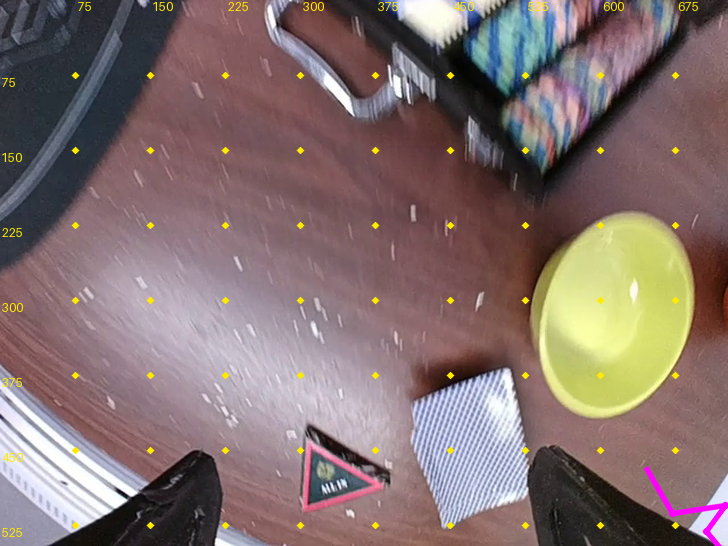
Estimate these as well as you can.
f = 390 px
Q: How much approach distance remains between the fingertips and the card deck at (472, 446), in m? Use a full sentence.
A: To be level with the card deck at (472, 446), the gripper must still advance 0.092 m.
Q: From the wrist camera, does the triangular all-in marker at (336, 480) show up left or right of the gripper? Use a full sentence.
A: Measured against the claw, the triangular all-in marker at (336, 480) lies left.
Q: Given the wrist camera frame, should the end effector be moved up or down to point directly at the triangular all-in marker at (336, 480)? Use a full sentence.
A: To point straight at the triangular all-in marker at (336, 480), the robot's hand shifts in its camera picture down.
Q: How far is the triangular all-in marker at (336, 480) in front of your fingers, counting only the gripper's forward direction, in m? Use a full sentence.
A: In the gripper's forward direction, the gap from the tips to the triangular all-in marker at (336, 480) measures 0.095 m.
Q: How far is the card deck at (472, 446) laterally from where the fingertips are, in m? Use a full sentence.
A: The arm's lateral step to align the jaws with the card deck at (472, 446) is 0.062 m right.
